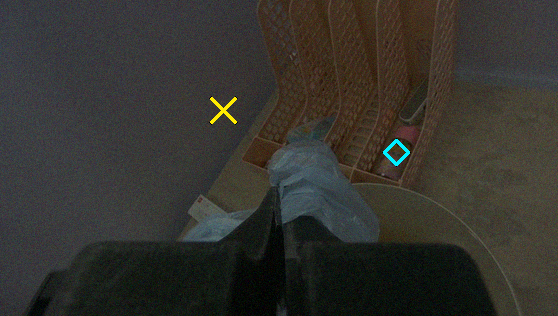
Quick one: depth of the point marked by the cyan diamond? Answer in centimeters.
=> 51.9 centimetres
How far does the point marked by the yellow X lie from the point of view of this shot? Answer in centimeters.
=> 74.4 centimetres
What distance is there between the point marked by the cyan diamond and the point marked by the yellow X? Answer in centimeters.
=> 44.2 centimetres
